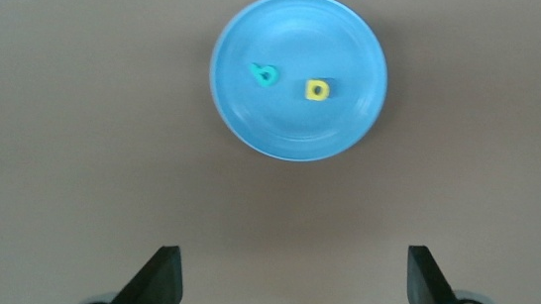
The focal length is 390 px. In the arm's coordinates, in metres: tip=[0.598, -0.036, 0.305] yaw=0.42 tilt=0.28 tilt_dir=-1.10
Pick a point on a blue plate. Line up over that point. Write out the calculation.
Blue plate: pixel (298, 72)
Spot straight below the gripper: (306, 69)
Offset right in the image: about -0.009 m
Offset up in the image: about -0.004 m
Image right, in the arm's axes = (cos(yaw), sin(yaw)) = (cos(0.42), sin(0.42)) = (0.913, 0.408)
Image up, in the arm's axes = (-sin(yaw), cos(yaw)) = (-0.408, 0.913)
Move = offset right * image right + offset up * image up = -0.009 * (0.913, 0.408) + (-0.004) * (-0.408, 0.913) = (-0.007, -0.007) m
Goal = tip + move = (0.598, -0.036) + (-0.007, -0.007) = (0.591, -0.043) m
Length of the move = sqrt((-0.007)^2 + (-0.007)^2) = 0.010 m
Lined up before moving (within 0.02 m)? 0.010 < 0.02, so yes
